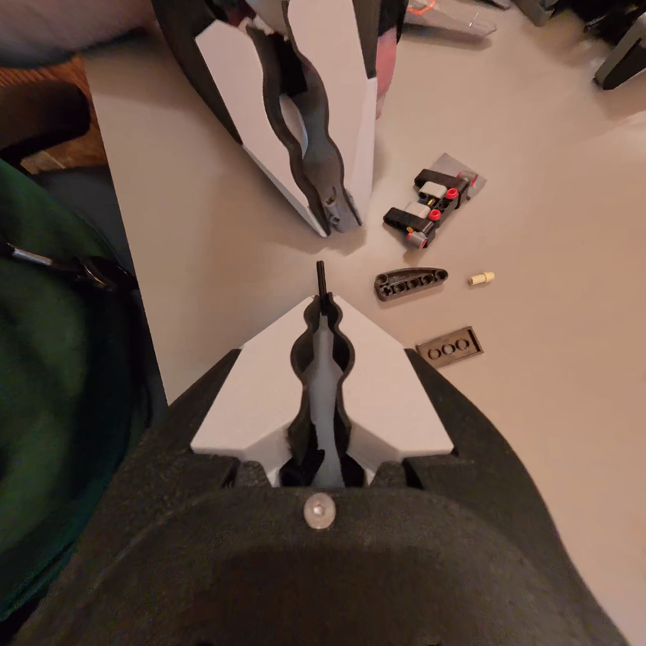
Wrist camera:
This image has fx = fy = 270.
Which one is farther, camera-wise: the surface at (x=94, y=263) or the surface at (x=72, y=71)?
surface at (x=72, y=71)
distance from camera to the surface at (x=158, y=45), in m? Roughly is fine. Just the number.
0.22
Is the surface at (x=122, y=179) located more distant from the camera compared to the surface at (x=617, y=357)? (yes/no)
Yes
